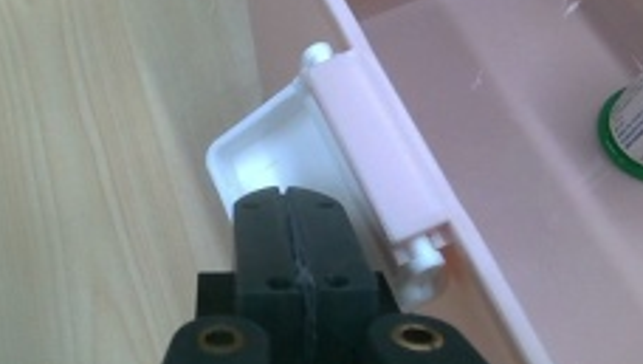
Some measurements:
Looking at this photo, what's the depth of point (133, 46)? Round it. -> 26 cm
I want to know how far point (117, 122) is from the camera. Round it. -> 24 cm
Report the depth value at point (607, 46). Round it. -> 25 cm
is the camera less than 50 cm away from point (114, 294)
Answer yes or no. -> Yes
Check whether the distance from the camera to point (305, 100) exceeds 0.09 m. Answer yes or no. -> Yes
